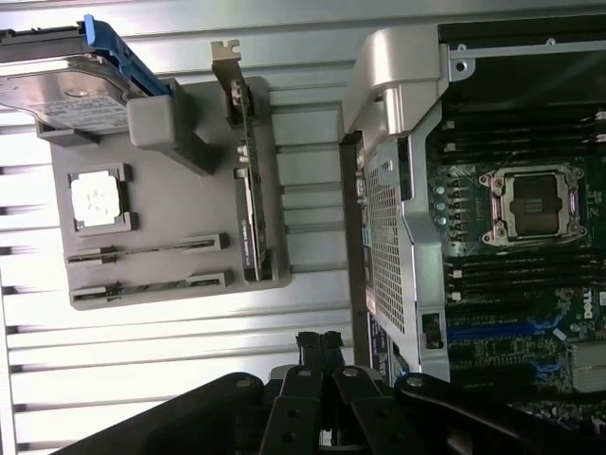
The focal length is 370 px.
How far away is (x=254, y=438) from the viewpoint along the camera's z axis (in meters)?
0.10

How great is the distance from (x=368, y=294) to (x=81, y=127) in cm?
29.6

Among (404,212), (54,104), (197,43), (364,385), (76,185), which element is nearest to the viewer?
(364,385)

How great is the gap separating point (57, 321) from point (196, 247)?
169mm

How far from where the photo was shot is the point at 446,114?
1.127ft

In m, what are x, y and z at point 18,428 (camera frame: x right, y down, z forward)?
(-0.288, 0.200, 0.375)

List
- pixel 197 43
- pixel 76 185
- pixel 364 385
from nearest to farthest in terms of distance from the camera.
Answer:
pixel 364 385, pixel 76 185, pixel 197 43

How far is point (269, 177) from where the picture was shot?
0.36m

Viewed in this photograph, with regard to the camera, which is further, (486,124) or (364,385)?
(486,124)

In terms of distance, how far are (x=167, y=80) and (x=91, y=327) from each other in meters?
0.25

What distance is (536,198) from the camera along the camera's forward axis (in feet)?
1.16

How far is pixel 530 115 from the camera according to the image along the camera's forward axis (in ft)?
1.15

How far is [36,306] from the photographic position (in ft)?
1.22

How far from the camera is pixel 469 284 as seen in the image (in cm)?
35.4

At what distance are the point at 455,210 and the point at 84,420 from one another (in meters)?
0.42

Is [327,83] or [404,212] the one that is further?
[327,83]

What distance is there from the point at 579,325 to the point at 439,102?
0.29 metres

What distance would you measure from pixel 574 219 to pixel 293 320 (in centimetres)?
28.8

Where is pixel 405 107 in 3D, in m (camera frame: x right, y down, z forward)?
(0.058, -0.069, 0.206)

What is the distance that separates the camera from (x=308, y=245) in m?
0.37

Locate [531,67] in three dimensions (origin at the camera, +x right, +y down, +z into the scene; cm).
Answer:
(14.7, -10.5, 23.5)

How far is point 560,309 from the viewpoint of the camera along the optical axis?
35.8 centimetres

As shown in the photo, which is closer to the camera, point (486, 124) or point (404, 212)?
point (404, 212)
